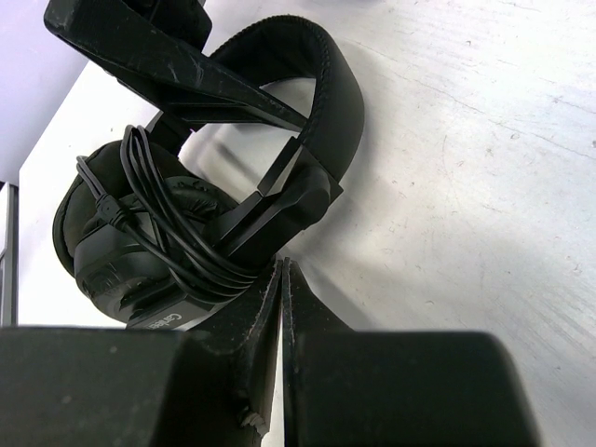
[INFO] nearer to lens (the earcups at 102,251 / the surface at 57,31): the surface at 57,31
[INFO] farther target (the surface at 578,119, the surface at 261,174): the surface at 261,174
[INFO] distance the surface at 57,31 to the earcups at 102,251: 85 millimeters
